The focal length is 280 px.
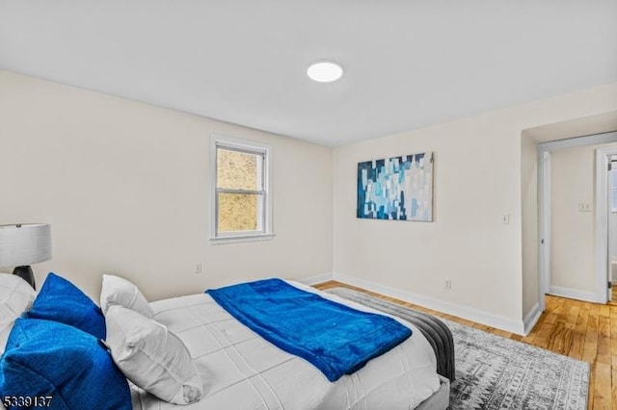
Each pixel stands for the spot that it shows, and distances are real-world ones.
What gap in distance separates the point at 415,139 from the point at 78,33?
3666mm

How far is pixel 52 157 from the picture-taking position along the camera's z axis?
2.59 meters

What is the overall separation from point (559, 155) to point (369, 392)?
465 centimetres

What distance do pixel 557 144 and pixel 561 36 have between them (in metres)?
2.02

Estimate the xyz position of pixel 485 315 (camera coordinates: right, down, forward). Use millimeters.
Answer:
(2035, 1270, 3250)

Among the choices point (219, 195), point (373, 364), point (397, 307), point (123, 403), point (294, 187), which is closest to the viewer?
point (123, 403)

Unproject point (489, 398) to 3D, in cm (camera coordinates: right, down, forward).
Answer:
(123, 132, 192)

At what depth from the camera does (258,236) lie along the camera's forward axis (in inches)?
162

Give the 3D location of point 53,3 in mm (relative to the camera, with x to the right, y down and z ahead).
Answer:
(-1453, -1151, 1610)

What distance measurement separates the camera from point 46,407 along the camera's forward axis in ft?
2.84

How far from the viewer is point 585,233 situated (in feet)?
12.8

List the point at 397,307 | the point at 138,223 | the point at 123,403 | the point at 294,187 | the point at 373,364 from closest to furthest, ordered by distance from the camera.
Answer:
the point at 123,403 < the point at 373,364 < the point at 397,307 < the point at 138,223 < the point at 294,187

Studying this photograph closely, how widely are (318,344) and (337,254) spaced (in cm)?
356

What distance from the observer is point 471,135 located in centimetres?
338

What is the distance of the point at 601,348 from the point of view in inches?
101

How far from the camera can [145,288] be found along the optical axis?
3107 mm

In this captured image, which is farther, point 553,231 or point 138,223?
point 553,231

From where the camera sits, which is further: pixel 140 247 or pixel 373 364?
pixel 140 247

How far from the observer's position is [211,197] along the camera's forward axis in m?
3.64

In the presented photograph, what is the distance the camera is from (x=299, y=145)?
4.62 meters

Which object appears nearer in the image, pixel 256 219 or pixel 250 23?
pixel 250 23

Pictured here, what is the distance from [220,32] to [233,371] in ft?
6.57

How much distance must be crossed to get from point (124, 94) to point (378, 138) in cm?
333
